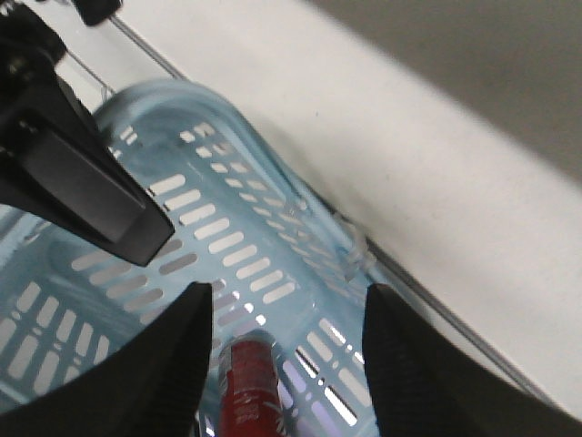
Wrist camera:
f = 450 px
I want to know how far the basket at (227, 237) is from the camera. A rough figure will do.
40 centimeters

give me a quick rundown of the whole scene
A light blue slotted plastic basket sits against a plain pale surface, with a dark red object inside it near the bottom. Black gripper parts come in from the left and the bottom edge, and a thin dark line runs diagonally along the pale surface.

Determine whether the point at (250, 386) is located at a distance greater than 80 centimeters from the camera. Reply YES or NO.
NO

How far away from the viewer does the spot at (177, 131) sit? A rough figure will do.
26 centimeters

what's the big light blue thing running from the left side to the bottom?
It's a light blue plastic basket with slotted sides.

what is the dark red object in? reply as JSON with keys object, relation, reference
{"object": "dark red object", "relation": "in", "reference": "light blue basket"}

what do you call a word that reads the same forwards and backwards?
It's called a palindrome, like "level".

